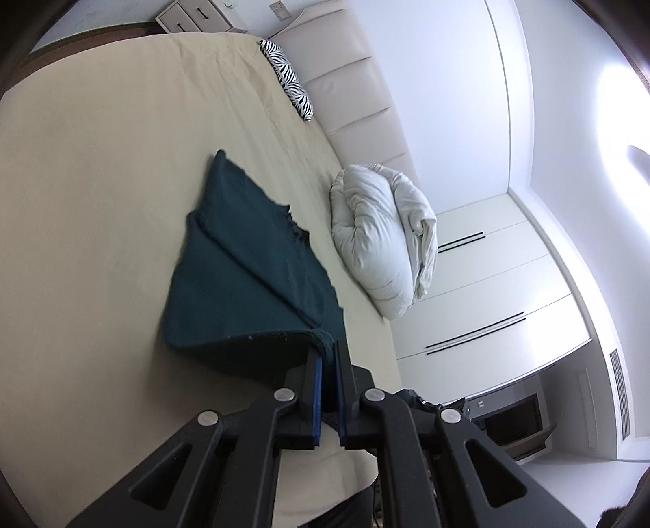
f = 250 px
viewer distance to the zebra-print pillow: 102.8 cm.
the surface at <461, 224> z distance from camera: 235.6 cm.
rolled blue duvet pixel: Not in frame.
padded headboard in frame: Yep.
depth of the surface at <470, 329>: 185.7 cm.
